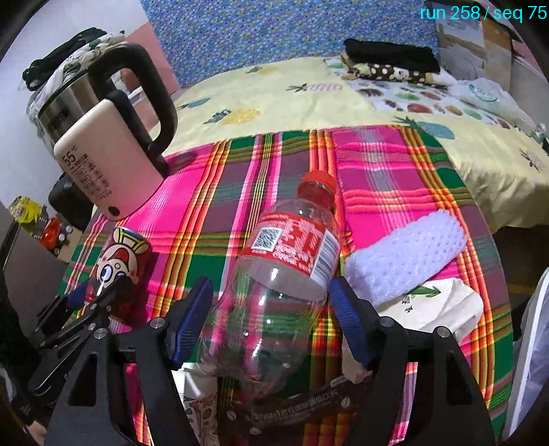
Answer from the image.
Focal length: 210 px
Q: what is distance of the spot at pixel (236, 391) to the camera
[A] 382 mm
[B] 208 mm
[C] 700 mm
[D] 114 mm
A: D
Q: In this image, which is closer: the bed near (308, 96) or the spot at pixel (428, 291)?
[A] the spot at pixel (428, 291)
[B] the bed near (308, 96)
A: A
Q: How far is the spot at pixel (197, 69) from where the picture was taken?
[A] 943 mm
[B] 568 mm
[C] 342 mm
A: A
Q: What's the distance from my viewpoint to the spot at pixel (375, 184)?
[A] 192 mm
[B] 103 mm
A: A
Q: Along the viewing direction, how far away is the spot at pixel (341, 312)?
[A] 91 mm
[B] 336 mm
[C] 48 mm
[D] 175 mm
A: A
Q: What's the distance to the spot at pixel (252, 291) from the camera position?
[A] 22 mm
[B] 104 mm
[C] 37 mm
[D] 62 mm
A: B
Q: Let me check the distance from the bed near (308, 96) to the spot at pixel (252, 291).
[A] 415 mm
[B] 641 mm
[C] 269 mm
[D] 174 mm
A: B
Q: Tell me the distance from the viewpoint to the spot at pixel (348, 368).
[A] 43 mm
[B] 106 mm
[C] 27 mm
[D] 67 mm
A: B
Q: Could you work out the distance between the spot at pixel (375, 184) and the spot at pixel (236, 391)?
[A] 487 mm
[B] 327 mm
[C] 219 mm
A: C
